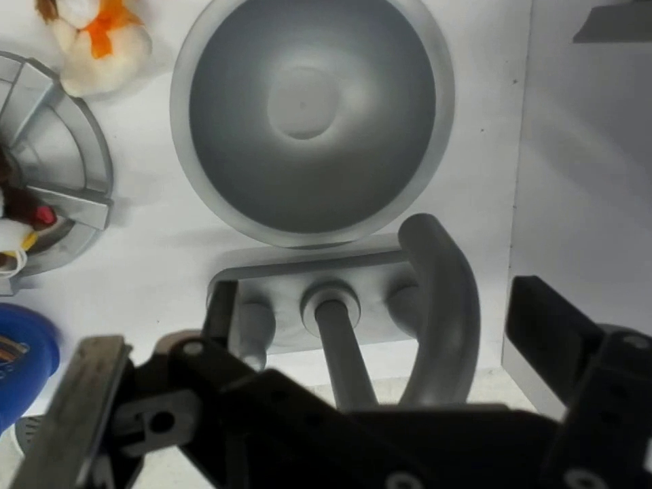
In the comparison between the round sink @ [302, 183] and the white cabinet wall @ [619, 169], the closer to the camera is the white cabinet wall.
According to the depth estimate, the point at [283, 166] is 301 mm from the camera.
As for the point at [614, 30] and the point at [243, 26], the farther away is the point at [243, 26].
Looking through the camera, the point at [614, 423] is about 88 mm away.
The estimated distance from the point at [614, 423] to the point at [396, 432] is 36 mm.
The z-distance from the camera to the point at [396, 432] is 91 mm.
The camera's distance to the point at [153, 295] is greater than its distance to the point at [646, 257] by 82 mm.
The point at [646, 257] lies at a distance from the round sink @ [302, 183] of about 177 mm.
